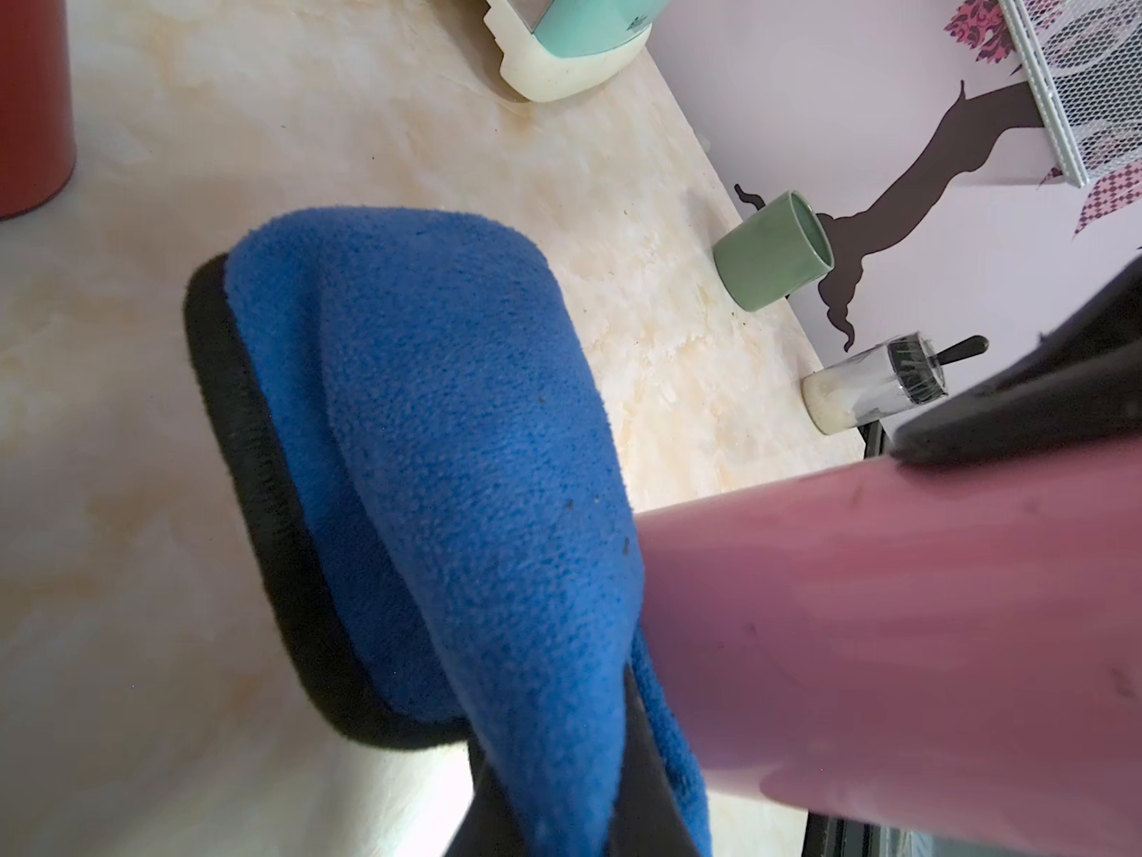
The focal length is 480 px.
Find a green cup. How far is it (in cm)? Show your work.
Position in the image: (773, 254)
Edge pixels: (721, 280), (821, 225)
Size in pixels = √((821 − 721)² + (280 − 225)²) = 114 px
True size ≈ 10.5 cm
Distance from the camera = focal length × true size ÷ size in pixels = 480 × 10.5 ÷ 114 = 44.2 cm
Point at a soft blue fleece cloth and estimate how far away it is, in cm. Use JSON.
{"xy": [402, 316], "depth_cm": 7.1}
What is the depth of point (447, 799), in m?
0.158
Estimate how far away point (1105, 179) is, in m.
0.453
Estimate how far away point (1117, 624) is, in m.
0.056
